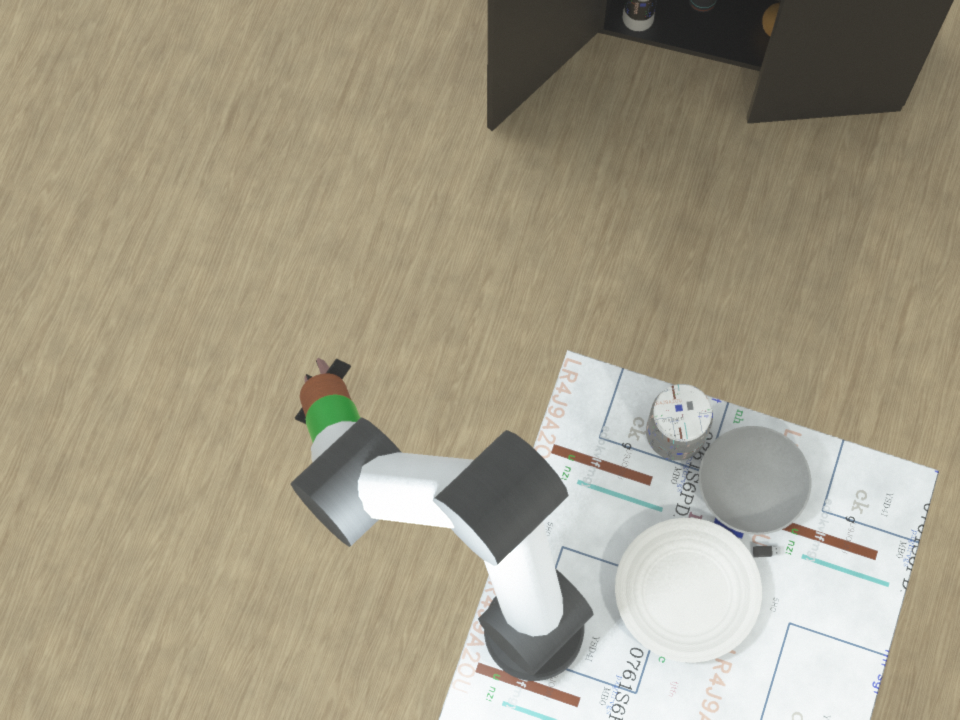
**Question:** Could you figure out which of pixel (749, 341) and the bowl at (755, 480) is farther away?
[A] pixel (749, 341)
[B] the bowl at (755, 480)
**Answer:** A

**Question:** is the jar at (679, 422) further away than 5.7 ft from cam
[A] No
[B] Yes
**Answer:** B

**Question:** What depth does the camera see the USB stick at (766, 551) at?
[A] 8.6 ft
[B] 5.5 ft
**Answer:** A

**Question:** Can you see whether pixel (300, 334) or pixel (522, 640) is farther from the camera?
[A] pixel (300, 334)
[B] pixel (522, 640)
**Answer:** A

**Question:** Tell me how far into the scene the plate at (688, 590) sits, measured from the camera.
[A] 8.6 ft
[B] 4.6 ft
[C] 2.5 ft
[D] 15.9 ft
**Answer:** A

